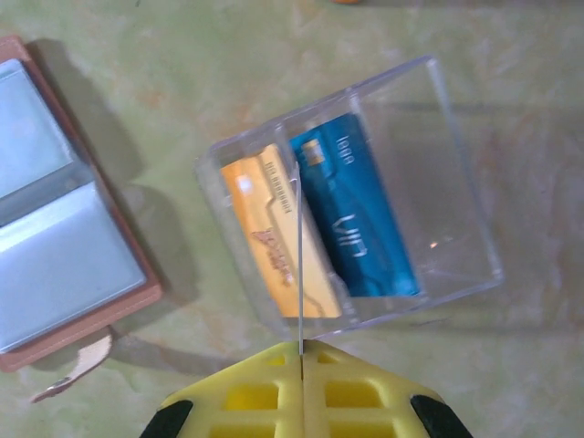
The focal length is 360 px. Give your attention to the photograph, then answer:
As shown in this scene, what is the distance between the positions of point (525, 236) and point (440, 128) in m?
0.088

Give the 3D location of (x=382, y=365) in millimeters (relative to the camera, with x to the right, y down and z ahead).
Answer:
(56, 93, 226)

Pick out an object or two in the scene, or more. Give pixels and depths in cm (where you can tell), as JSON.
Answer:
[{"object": "blue card", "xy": [356, 220], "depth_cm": 16.3}, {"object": "clear plastic box", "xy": [429, 119]}, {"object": "orange-yellow card", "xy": [275, 237], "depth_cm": 17.8}]

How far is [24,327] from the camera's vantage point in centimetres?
19.6

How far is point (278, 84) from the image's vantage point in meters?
0.199

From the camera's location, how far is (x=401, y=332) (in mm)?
224

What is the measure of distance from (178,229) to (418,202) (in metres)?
0.143

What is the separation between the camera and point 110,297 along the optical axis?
19.8 centimetres

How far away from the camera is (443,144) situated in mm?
210

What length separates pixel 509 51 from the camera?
205mm

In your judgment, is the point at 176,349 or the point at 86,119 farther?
the point at 176,349

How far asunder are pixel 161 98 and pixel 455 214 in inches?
7.27

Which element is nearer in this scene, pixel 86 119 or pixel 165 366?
pixel 86 119

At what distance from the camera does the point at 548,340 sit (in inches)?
9.12

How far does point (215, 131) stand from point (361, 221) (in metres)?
0.098

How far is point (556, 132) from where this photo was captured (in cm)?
21.4

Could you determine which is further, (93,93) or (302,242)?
(93,93)

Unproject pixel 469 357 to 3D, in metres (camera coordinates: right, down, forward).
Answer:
(0.114, 0.090, 0.229)
